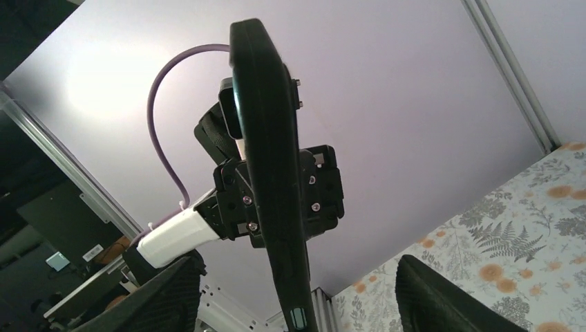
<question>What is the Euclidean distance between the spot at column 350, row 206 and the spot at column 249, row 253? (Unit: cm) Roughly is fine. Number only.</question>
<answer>31</answer>
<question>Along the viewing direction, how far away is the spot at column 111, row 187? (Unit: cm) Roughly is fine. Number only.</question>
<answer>78</answer>
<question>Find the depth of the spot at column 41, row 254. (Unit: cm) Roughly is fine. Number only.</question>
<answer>326</answer>
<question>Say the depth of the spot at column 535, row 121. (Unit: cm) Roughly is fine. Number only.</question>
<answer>75</answer>
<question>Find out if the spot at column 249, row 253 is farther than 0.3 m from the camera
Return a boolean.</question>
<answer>True</answer>
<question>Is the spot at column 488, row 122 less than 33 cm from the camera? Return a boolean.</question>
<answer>False</answer>
